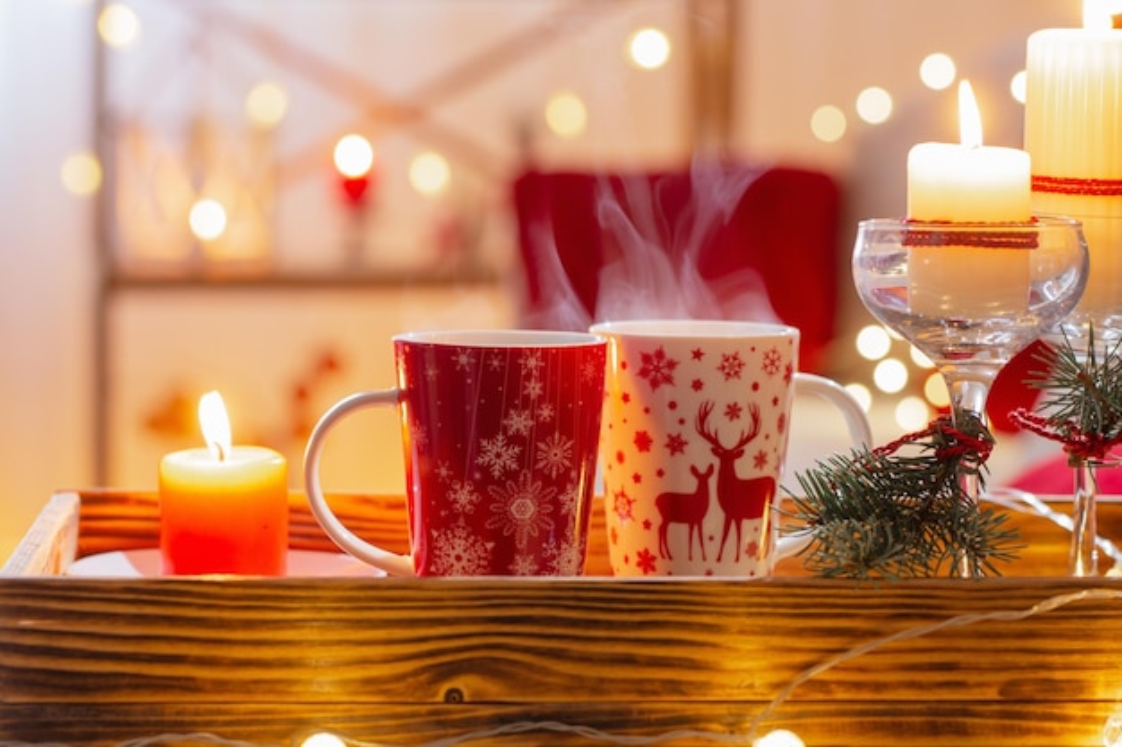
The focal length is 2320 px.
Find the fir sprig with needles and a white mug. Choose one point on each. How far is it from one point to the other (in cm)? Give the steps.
Fir sprig with needles: pixel (904, 509), depth: about 95.5 cm
White mug: pixel (703, 443), depth: about 100.5 cm
Offset across the image: about 8.4 cm
Depth offset = 100.5 - 95.5 = 5.0 cm
Total distance = sqrt(offset across the image^2 + depth offset^2) = sqrt(8.4^2 + 5.0^2) = 9.8 cm
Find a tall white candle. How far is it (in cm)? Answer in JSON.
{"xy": [965, 203], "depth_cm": 96.0}
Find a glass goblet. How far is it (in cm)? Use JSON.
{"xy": [968, 300], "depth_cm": 94.9}
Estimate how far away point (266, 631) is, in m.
0.90
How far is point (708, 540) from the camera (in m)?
1.01
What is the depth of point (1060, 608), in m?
0.92
